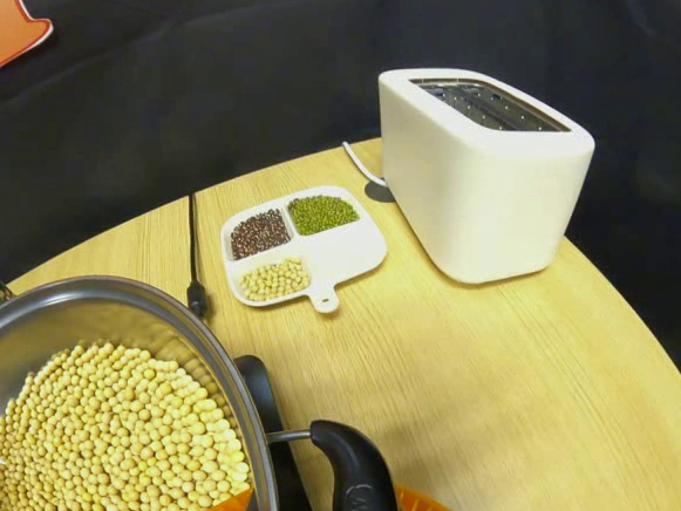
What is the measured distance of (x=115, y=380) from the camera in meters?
0.17

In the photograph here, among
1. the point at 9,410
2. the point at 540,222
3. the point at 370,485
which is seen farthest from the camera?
the point at 540,222

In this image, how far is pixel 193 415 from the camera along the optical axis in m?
0.15

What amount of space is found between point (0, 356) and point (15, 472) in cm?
8.5

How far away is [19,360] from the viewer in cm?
16.3

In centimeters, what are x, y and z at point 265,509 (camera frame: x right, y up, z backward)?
(-2.2, -8.5, -8.5)

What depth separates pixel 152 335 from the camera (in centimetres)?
17.1

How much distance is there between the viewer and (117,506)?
11.6 cm

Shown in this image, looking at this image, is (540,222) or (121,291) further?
(540,222)

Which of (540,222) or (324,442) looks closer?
(324,442)

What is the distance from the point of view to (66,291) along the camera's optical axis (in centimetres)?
16.6

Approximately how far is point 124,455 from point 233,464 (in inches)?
2.44

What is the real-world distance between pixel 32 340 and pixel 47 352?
0.57 inches

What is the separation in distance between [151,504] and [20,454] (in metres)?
0.11

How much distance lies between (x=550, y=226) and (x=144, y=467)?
32.3cm

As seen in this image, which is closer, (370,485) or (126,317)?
(370,485)

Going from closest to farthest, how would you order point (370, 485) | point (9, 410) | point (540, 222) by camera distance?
point (370, 485)
point (9, 410)
point (540, 222)

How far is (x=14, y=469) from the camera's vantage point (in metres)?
0.12

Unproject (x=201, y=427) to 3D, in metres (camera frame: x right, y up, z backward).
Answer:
(-0.066, -0.090, -0.149)

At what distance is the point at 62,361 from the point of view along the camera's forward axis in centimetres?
17.7

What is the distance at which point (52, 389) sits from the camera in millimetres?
164

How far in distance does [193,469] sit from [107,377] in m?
0.08

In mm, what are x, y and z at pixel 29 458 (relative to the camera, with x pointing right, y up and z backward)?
(-185, -124, -130)
